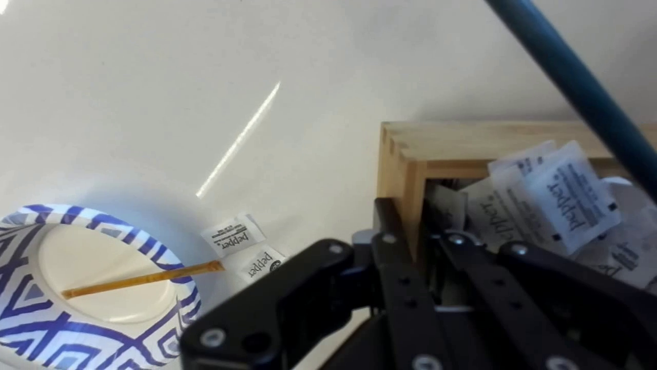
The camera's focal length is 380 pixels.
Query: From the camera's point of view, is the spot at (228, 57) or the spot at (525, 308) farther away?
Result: The spot at (228, 57).
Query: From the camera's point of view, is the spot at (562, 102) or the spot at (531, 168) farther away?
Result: The spot at (562, 102).
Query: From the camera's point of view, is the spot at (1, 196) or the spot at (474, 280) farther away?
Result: The spot at (1, 196).
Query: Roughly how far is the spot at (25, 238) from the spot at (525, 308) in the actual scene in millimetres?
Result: 295 millimetres.
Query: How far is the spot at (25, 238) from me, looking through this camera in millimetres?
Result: 249 millimetres.
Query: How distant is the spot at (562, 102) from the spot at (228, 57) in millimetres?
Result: 199 millimetres.
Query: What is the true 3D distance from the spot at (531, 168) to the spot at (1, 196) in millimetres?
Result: 308 millimetres.
